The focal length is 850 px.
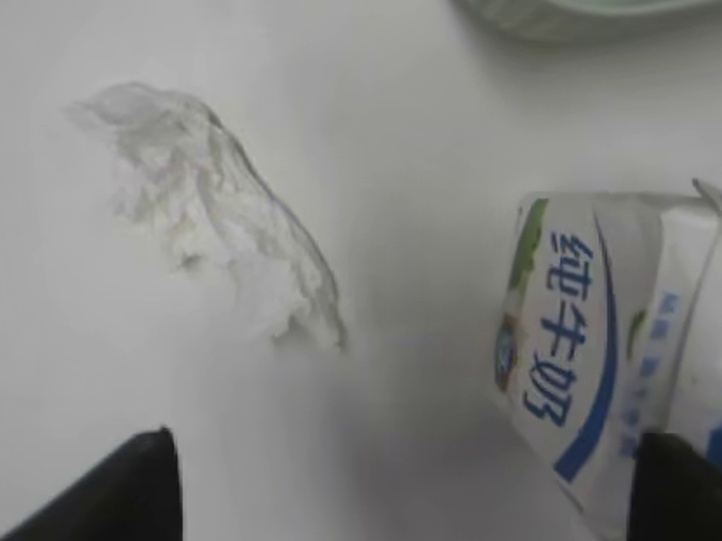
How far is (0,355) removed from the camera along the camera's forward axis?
0.844ft

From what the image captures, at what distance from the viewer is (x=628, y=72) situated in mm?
255

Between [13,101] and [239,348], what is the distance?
0.096 m

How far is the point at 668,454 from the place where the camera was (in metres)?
0.107

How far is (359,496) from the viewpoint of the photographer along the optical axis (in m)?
0.264

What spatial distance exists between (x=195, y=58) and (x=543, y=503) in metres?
0.172

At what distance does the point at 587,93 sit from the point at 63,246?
0.162 meters

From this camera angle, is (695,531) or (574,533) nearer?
(695,531)

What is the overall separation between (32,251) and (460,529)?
0.505 ft

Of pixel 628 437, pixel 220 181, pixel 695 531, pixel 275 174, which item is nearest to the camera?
pixel 695 531

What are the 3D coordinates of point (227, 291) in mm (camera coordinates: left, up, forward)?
(40, -6, 257)

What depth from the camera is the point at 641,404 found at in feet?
0.530

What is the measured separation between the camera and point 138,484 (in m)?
0.103

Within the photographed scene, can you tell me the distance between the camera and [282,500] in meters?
0.263

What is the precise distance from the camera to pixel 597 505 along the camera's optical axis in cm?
16.4

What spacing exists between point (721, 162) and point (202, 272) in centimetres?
16.1

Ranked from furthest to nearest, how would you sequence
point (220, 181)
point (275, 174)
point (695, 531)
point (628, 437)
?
point (275, 174) > point (220, 181) > point (628, 437) > point (695, 531)

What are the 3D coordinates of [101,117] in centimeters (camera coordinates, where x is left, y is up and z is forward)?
(6.4, 3.8, 21.5)

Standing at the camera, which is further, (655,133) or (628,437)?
(655,133)

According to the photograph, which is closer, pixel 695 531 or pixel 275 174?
pixel 695 531

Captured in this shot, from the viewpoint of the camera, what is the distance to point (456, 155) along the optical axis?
0.839ft

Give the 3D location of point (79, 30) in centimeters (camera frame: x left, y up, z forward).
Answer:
(8.1, 6.9, 25.0)

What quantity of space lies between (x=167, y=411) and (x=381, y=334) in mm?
68
